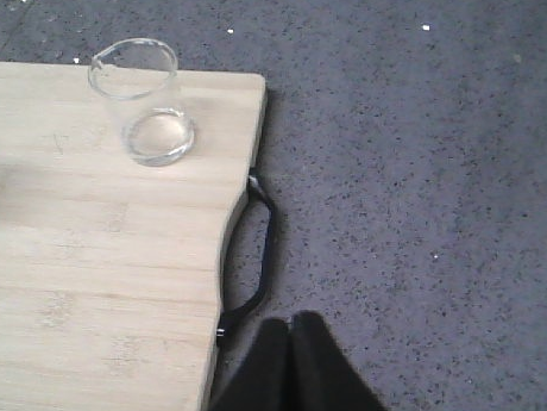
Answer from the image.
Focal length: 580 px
(1) Tell me the distance from the viewpoint to the surface at (466, 256).
A. 32 centimeters
B. 20 centimeters
Solution: A
(2) whats closer to the camera the surface at (170, 409) or the surface at (156, 49)
A. the surface at (156, 49)
B. the surface at (170, 409)
Solution: B
(3) What's the straight distance from the surface at (41, 126) over to the surface at (516, 410)?
A. 32 centimeters
B. 16 centimeters
Solution: A
(4) the surface at (514, 14) further from lens than the surface at (41, 126)
A. No
B. Yes
Solution: B
